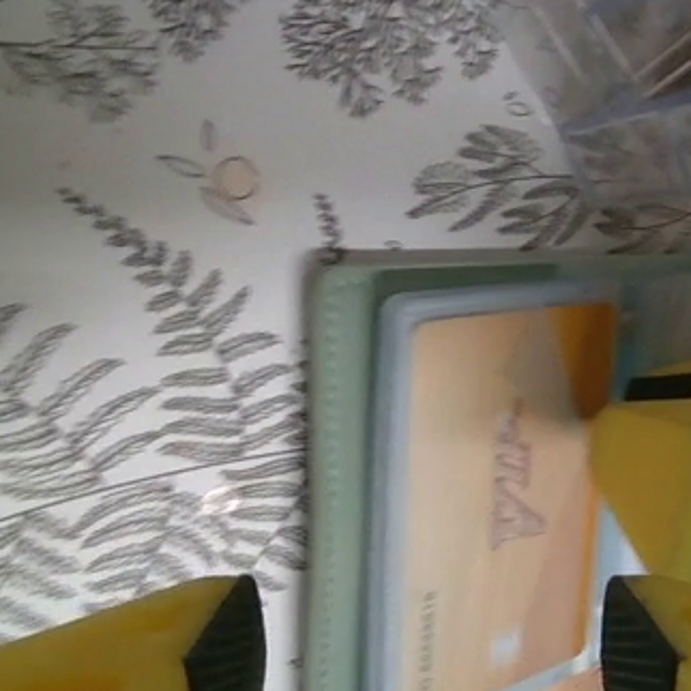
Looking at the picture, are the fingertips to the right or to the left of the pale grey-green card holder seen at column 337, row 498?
right
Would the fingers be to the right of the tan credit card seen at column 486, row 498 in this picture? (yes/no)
no
